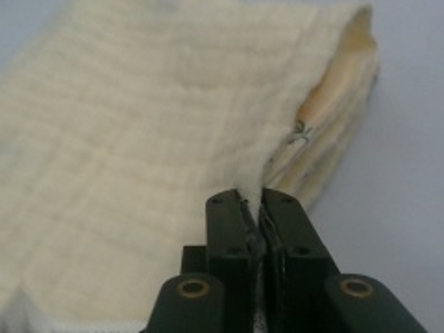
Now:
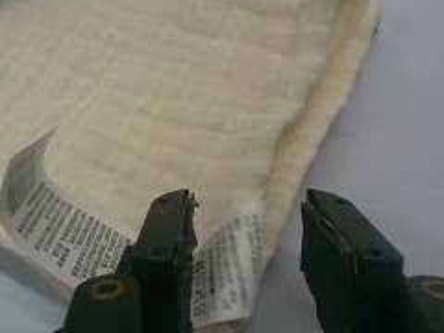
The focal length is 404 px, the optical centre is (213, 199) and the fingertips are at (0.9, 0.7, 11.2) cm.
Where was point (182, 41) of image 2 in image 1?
[185, 99]
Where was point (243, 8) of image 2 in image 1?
[241, 52]
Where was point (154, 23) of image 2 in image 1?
[158, 84]
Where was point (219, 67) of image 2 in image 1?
[221, 119]
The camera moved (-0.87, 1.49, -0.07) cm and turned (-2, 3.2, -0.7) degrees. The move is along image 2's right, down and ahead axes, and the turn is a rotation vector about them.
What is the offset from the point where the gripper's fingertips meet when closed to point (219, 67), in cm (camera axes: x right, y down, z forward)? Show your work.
Same point in image 1: (221, 119)
Lens distortion: small
Corrected for the turn = (221, 119) rotated by (2, -3.2, 0.7) degrees = (199, 104)
Parallax in y = 104 - 67 = 37 px
Pixels from centre = 104 - 199 = -95 px
Depth = (focal length * move down - pixels from centre * move ahead) / parallax = (404 * 1.49 - (-95) * (-0.07)) / 37 = (601.96 - 6.65) / 37 = 595.31 / 37 = 16.1 cm
Right of the camera = (x - centre x) * depth / focal length = (219 - 213) * 16.1 / 404 = 0.2 cm
Down from the camera = (y - centre y) * depth / focal length = (67 - 199) * 16.1 / 404 = -5.3 cm
From the fingertips = (right, down, depth) - fingertips = (0.2, -5.3, 16.1) - (0.9, 0.7, 11.2) = (-0.7, -6.0, 4.9) cm
Is that point where the fingertips would close? no
